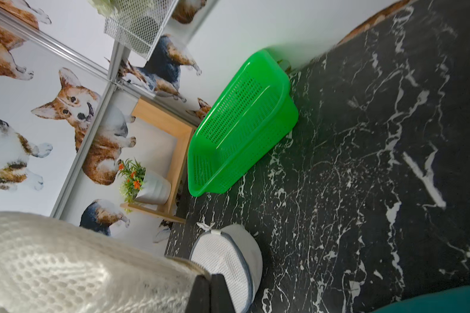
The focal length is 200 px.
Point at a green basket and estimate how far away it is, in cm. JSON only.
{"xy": [251, 117], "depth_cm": 62.4}
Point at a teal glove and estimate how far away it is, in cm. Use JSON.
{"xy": [442, 312], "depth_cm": 20.3}
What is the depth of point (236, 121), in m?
0.682
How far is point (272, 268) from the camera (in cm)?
39.4
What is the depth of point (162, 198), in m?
0.759
